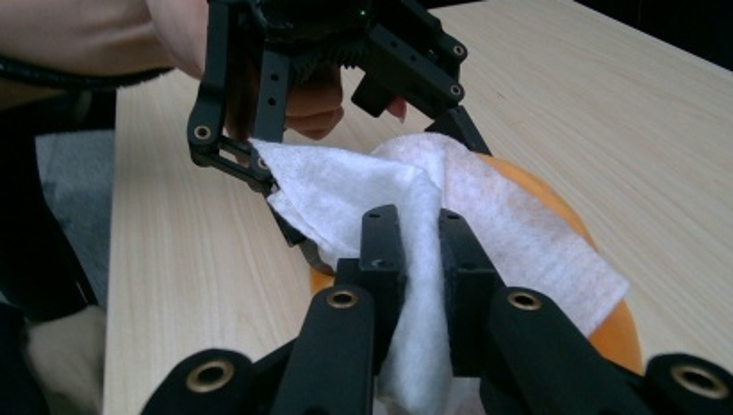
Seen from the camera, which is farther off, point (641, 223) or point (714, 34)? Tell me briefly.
Point (714, 34) is deeper.
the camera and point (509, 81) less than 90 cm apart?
Yes
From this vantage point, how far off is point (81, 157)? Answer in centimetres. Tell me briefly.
The depth is 135.7 cm.
